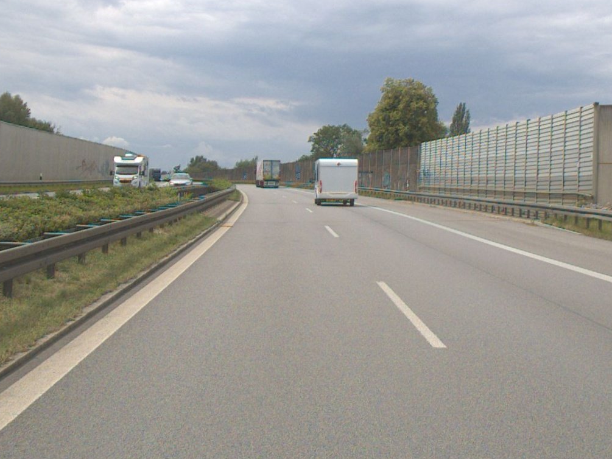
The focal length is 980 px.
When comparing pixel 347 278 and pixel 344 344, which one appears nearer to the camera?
pixel 344 344

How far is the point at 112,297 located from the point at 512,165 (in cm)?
3799

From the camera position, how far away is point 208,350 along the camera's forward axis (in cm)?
908

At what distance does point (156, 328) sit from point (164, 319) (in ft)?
2.22

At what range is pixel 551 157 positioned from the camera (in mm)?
41252

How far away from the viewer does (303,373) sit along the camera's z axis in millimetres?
8036

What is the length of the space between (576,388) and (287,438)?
268 cm

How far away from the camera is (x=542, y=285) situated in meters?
15.3

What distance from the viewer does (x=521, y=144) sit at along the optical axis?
4608 centimetres

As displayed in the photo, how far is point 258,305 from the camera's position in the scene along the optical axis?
12441mm

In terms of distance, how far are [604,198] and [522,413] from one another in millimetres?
29799

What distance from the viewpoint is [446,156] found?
214ft

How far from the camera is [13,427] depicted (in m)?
6.23

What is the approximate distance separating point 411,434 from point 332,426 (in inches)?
21.0

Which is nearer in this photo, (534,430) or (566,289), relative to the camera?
(534,430)

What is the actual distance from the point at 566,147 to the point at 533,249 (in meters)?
16.5

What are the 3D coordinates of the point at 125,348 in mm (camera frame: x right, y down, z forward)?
(-1648, 1033, 9071)

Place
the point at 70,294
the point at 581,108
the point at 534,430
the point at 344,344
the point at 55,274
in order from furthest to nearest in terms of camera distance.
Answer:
the point at 581,108, the point at 55,274, the point at 70,294, the point at 344,344, the point at 534,430

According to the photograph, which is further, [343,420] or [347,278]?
[347,278]

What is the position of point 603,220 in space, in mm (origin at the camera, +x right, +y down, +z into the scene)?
(10401, -321, 34233)

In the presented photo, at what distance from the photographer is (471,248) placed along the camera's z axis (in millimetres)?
23780

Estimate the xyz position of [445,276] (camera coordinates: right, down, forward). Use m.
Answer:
(2.32, 0.75, 16.41)

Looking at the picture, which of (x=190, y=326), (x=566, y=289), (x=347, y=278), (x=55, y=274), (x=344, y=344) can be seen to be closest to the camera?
(x=344, y=344)
